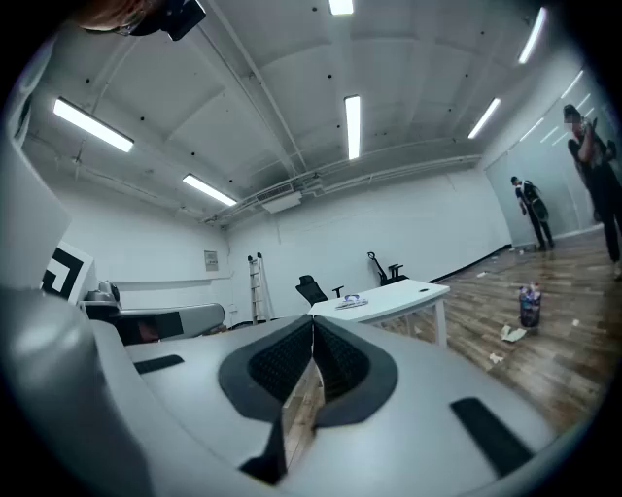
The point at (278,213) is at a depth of four hundred one centimetres.
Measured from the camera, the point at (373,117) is two hundred thirty-eight centimetres away.
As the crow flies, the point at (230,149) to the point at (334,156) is two hundred thirty-six centimetres.
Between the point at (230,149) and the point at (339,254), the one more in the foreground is the point at (230,149).
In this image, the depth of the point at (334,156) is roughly three hundred twenty-eight centimetres.
